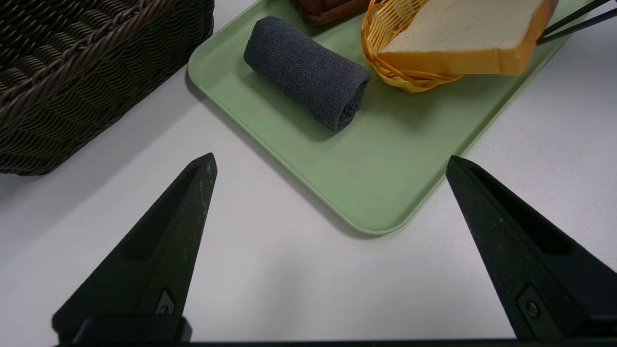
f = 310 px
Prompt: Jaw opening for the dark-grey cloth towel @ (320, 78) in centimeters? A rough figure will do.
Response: 5cm

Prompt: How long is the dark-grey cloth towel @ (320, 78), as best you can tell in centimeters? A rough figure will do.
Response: 12cm

